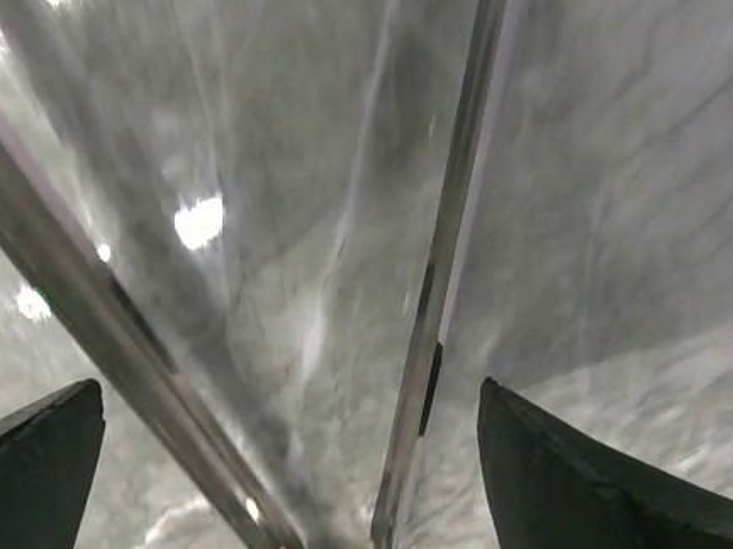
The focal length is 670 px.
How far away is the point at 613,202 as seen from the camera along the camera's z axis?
0.128 metres

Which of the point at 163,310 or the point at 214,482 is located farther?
the point at 214,482

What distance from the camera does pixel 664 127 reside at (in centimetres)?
12.0

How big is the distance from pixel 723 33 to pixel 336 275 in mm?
77

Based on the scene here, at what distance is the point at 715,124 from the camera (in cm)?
12.0

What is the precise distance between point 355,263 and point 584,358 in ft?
0.183

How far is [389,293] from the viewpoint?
13.9 centimetres

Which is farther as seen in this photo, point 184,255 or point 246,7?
point 184,255

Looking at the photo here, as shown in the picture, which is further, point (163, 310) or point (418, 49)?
point (163, 310)

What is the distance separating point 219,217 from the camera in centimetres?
12.8

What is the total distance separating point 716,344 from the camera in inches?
5.81

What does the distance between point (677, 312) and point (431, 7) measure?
81mm

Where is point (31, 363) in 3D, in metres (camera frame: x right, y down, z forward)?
(-0.078, 0.021, 0.148)

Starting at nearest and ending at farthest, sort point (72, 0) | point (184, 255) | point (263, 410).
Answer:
point (72, 0), point (184, 255), point (263, 410)

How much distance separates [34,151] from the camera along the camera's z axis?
0.119 meters

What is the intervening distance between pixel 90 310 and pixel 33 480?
43 millimetres

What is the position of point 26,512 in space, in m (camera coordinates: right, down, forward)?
(-0.057, 0.040, 0.104)

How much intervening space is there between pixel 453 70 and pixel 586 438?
64mm

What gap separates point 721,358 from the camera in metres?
0.150

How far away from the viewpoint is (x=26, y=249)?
5.14 inches

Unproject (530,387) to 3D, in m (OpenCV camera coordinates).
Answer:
(0.037, 0.026, 0.154)

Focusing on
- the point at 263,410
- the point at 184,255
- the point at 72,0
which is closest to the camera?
the point at 72,0
